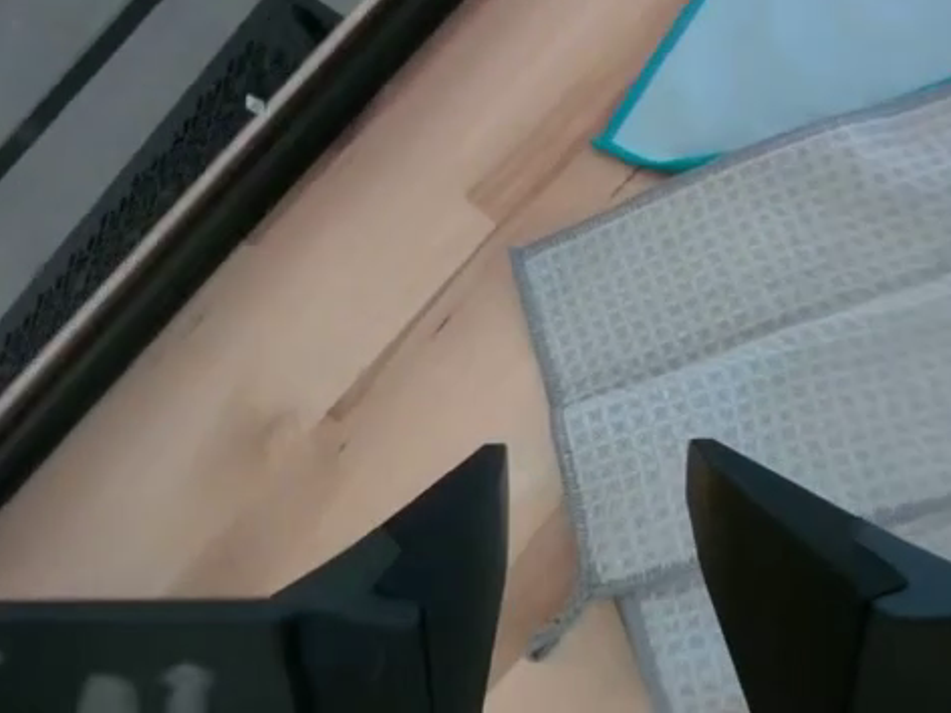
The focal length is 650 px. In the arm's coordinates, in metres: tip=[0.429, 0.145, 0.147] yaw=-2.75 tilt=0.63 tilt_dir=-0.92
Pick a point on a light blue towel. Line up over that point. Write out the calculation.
Light blue towel: at (780, 57)
Going straight down, the gripper lands at: (634, 505)
Gap right in the picture ≈ 0.069 m
Gap up in the picture ≈ 0.183 m
Picture right, in the arm's axes = (cos(yaw), sin(yaw)) = (cos(-2.75), sin(-2.75)) = (-0.924, -0.382)
Picture up, in the arm's axes = (-sin(yaw), cos(yaw)) = (0.382, -0.924)
Move = gap right * picture right + gap up * picture up = 0.069 * (-0.924, -0.382) + 0.183 * (0.382, -0.924) = (0.006, -0.195) m
Target = tip + move = (0.429, 0.145) + (0.006, -0.195) = (0.435, -0.050) m
Distance to move = sqrt(0.006^2 + (-0.195)^2) = 0.195 m
Lined up already (within 0.02 m)? 0.195 >= 0.02, so no
